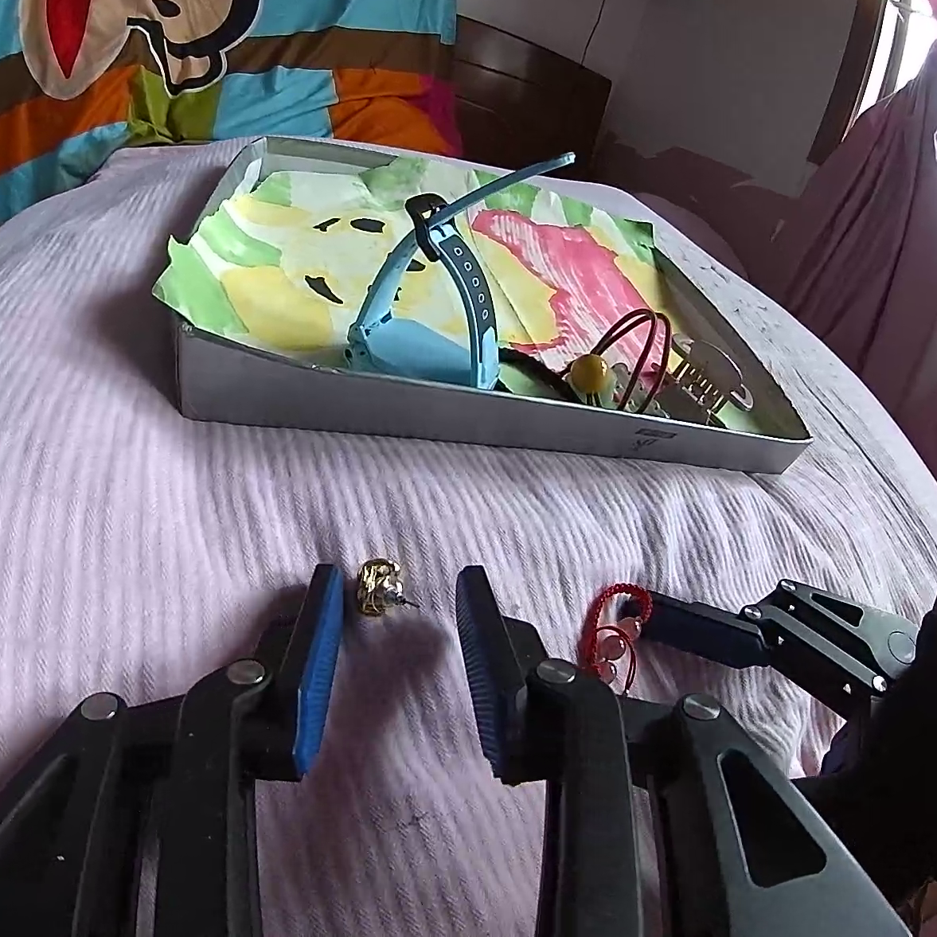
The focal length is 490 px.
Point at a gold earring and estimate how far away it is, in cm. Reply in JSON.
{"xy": [380, 587], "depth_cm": 12.1}
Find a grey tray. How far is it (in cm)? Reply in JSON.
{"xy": [407, 412], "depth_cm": 15.7}
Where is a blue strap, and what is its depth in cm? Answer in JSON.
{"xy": [471, 293], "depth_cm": 15.3}
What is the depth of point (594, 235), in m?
0.355
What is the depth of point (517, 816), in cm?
9.2
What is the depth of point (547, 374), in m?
0.222
